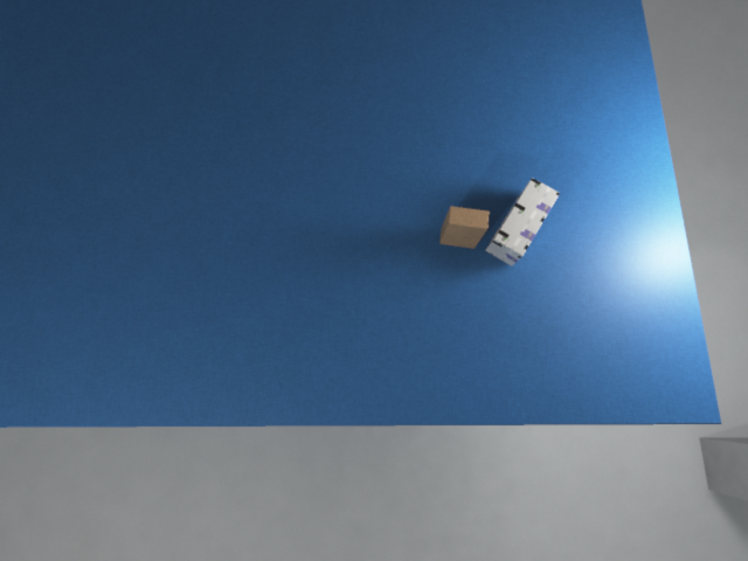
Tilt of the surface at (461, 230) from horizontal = 89°
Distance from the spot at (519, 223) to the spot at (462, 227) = 11 cm
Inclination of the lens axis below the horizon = 76°
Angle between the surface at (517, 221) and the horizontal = 0°
